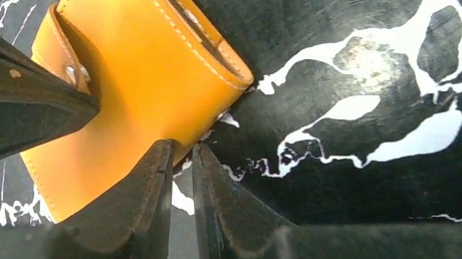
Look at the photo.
How far apart are the jaw tips and the orange card holder at pixel [131, 43]? Measure in mm.
Answer:
It measures 41 millimetres.
